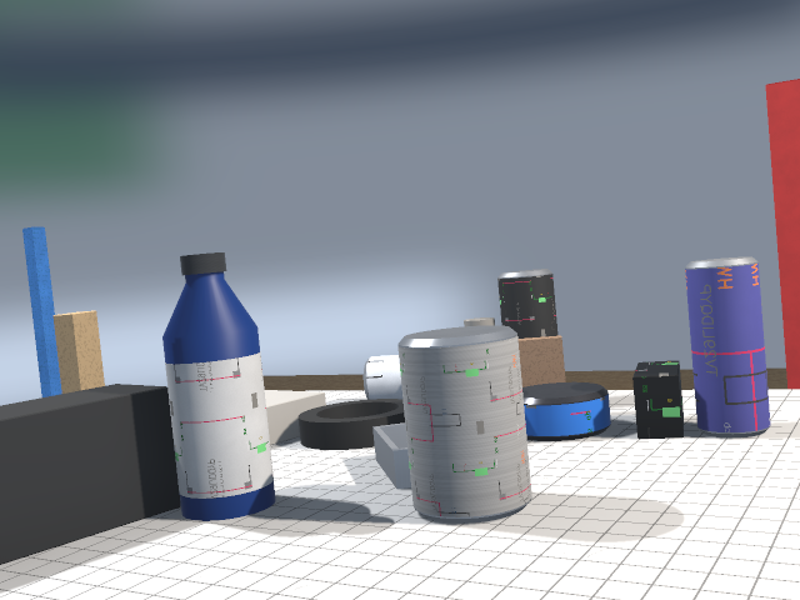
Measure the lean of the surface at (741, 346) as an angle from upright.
approx. 0 degrees

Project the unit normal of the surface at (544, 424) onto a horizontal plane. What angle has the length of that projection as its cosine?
approx. 0 degrees

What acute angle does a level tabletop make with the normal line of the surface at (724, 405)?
approx. 0 degrees

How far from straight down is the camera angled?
approx. 87 degrees

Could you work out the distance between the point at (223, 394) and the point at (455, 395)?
approx. 159 millimeters

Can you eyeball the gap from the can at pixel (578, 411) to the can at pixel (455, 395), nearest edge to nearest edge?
approx. 136 millimeters

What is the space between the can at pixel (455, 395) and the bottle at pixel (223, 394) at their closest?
approx. 104 millimeters

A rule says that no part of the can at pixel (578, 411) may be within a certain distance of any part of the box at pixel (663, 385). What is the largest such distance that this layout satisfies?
approx. 23 millimeters

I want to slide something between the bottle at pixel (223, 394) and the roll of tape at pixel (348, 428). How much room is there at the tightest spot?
approx. 129 millimeters

